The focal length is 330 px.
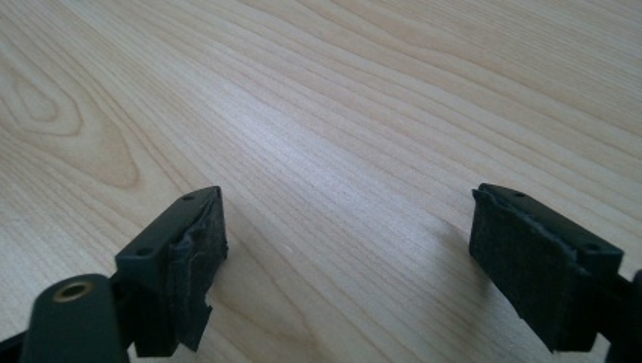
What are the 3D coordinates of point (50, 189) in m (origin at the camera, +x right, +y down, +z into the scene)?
(-0.093, 0.003, 0.113)

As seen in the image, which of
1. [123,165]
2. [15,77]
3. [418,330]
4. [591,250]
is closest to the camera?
[591,250]

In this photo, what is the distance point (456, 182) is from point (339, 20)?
0.096 metres

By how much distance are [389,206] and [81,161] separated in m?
0.112

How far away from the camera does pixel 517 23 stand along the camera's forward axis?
0.158m

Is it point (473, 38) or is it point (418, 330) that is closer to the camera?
point (418, 330)

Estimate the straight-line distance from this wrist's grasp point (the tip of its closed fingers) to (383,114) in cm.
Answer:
4.3

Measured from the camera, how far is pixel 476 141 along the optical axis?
12.5cm

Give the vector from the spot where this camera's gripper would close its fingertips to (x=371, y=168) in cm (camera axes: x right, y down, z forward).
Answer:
(1.0, -1.3, 0.6)

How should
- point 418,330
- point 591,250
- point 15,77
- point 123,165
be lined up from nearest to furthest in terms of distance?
point 591,250 < point 418,330 < point 123,165 < point 15,77

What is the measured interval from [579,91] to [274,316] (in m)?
0.151

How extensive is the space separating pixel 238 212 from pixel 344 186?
37 millimetres

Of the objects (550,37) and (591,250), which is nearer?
(591,250)

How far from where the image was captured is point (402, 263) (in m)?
0.102

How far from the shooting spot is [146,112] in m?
0.129

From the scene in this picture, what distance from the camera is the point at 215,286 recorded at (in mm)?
98

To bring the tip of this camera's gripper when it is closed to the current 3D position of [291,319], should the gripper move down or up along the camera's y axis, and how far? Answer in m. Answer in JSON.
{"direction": "down", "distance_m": 0.031}

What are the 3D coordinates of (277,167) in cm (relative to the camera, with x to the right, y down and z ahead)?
(-1.5, -0.6, 11.8)

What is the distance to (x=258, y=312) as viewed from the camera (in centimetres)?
9.4

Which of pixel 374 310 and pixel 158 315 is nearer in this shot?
pixel 158 315

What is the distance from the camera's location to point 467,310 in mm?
95

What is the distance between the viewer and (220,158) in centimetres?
12.0

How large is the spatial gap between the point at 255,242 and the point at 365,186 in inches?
1.65

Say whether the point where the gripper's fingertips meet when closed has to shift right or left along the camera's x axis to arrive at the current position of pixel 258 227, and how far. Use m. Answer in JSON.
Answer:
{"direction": "left", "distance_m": 0.029}

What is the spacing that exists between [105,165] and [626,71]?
217 millimetres

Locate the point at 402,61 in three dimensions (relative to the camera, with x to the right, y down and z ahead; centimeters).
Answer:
(3.6, -5.3, 14.4)

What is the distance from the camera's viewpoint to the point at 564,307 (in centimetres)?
6.0
